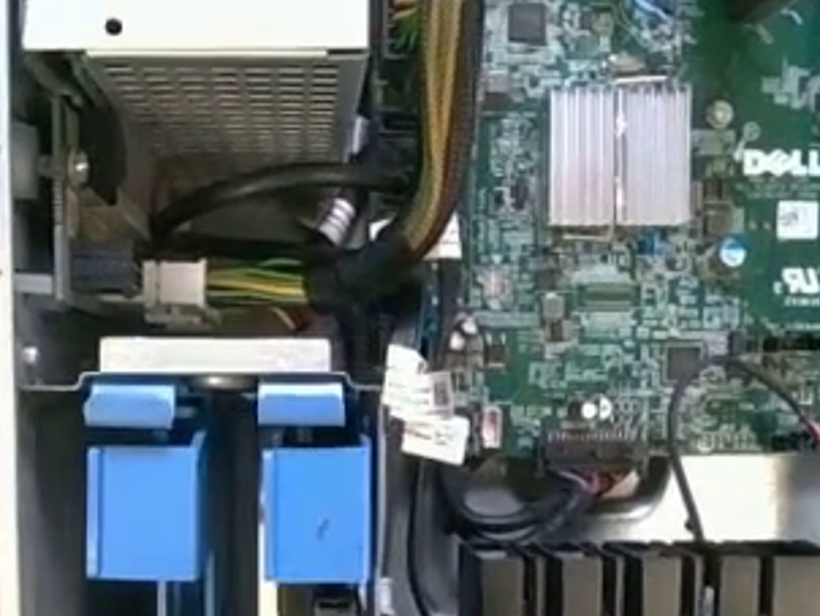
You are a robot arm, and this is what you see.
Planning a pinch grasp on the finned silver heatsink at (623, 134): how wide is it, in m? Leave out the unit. 0.043
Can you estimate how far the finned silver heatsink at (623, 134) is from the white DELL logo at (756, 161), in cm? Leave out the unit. 4.7
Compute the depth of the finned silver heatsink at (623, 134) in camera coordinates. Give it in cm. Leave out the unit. 32.9
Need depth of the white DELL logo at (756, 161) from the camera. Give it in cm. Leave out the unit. 33.8
